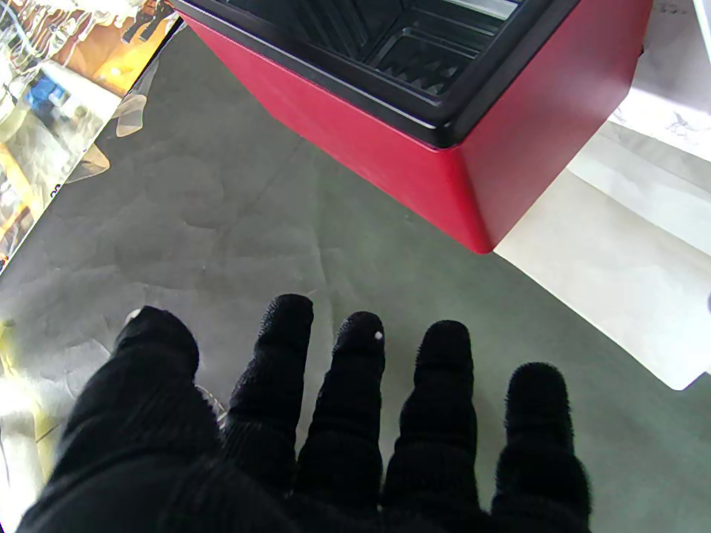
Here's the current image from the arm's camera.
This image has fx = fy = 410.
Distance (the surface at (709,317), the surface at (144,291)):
87.4 centimeters
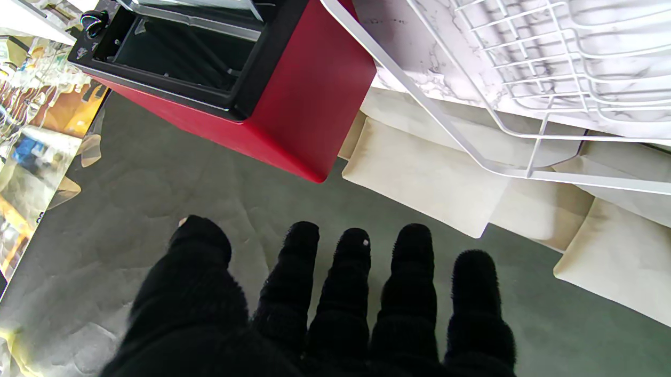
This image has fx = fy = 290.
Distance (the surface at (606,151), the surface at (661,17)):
34.0 centimeters
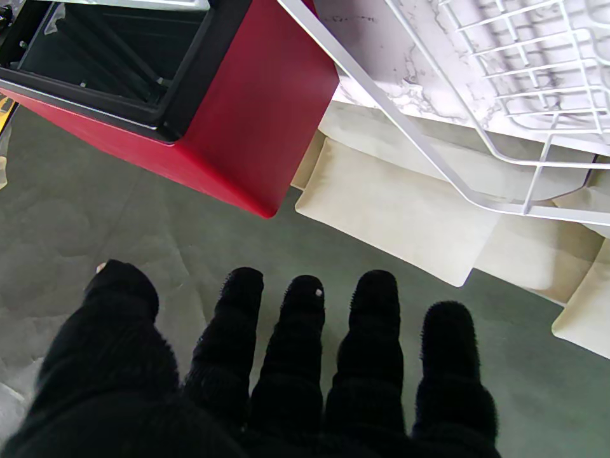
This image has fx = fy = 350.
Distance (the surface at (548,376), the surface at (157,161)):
56.5 centimeters
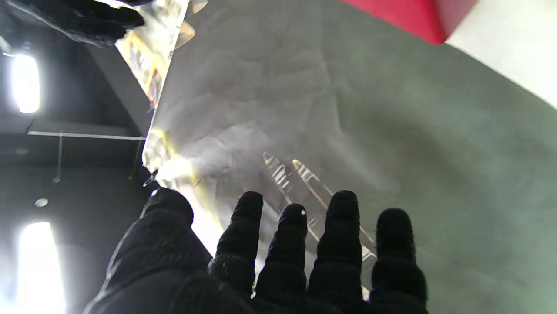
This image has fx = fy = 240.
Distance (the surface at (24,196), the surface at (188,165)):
267.1 centimeters
